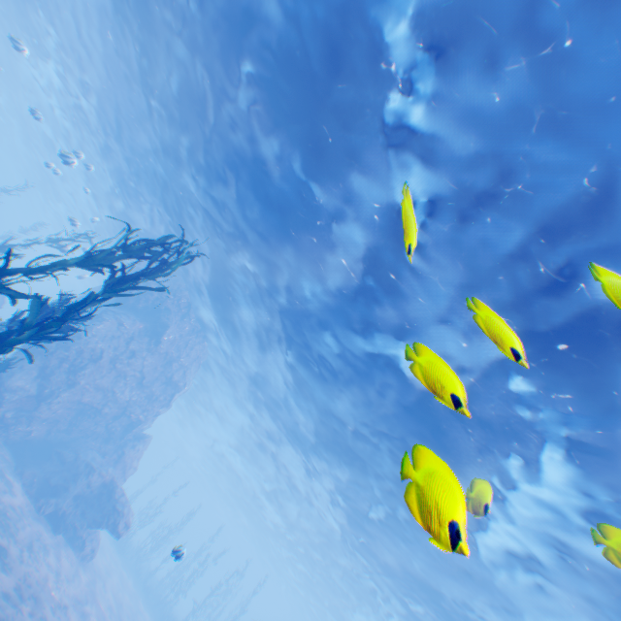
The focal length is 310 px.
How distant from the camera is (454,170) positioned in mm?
7926

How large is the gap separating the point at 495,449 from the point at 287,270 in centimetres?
1069

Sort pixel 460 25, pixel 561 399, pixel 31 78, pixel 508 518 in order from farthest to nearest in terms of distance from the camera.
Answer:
1. pixel 31 78
2. pixel 508 518
3. pixel 561 399
4. pixel 460 25

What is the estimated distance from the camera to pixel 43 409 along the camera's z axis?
16.8 meters

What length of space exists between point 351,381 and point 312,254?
6308 mm

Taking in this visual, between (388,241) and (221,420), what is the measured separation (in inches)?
1181

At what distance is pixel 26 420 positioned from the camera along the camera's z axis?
16656 mm

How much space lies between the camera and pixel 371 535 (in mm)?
20719

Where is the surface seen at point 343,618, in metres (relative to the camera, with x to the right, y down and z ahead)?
(3.79, 34.85, 35.12)

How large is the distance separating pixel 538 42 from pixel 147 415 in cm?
2573

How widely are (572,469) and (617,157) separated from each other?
337 inches

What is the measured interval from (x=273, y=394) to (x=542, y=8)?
20648 mm

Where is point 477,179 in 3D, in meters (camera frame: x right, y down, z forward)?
(4.14, -3.22, 7.67)

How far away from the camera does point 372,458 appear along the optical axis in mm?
16500

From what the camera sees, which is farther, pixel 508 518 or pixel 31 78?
pixel 31 78

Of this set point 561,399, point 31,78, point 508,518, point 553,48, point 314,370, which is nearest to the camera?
point 553,48

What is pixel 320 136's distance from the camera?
10.1 metres

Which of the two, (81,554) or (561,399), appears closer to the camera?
(561,399)

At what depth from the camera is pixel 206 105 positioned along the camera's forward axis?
43.4 ft

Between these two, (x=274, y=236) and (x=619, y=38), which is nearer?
(x=619, y=38)

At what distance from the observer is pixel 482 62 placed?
21.9 feet

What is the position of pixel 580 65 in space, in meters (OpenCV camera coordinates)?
(5.01, -4.55, 5.76)

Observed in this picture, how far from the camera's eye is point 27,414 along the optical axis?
16625 mm
